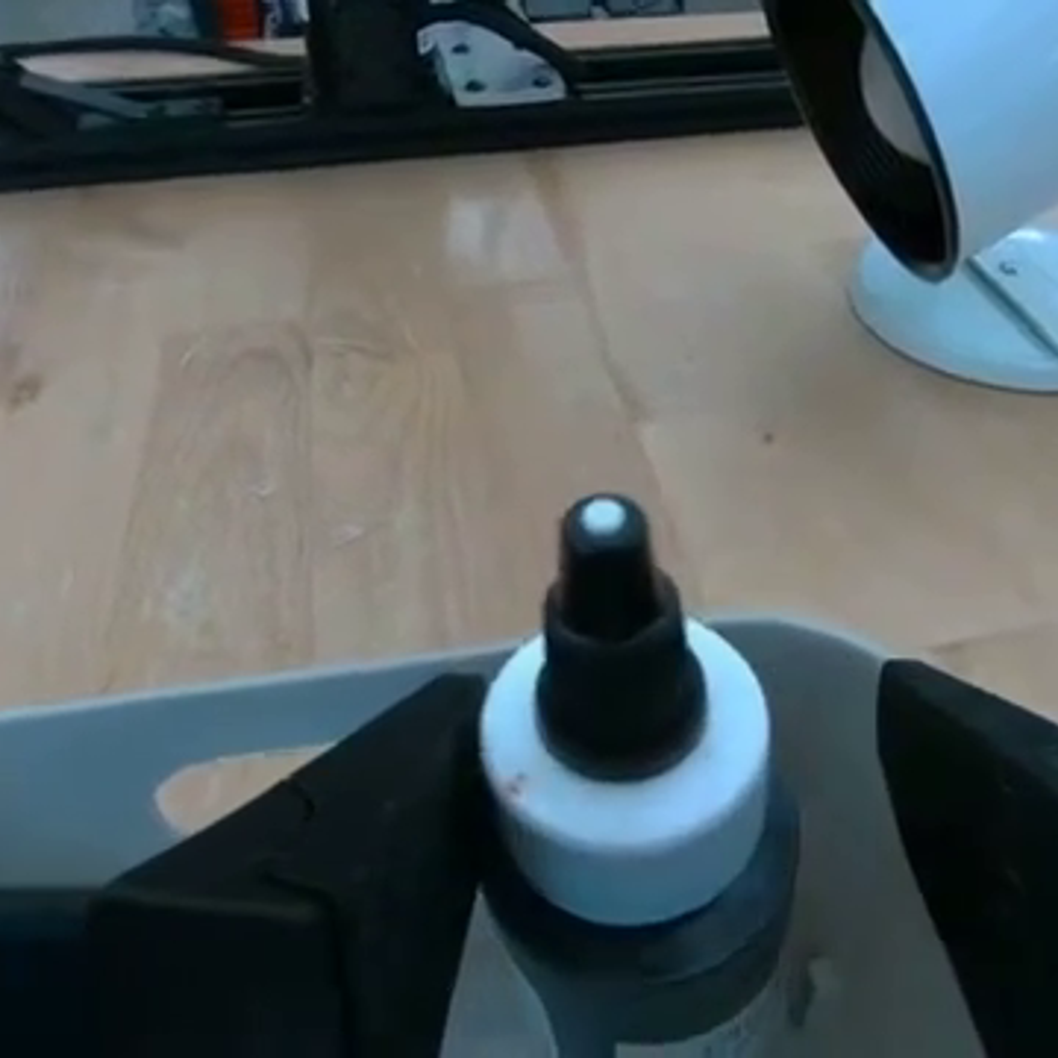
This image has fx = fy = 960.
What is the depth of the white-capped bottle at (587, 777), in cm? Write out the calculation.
Real span ≈ 2.6 cm
Edge pixels: (486, 777), (774, 777)
Span in the image = 774 - 486 = 288 px
Depth = focal length * real span / span in the image = 960 * 2.6 / 288 = 8.7 cm
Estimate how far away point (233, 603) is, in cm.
23.1
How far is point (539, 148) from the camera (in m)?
0.425
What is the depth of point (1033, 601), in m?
0.235
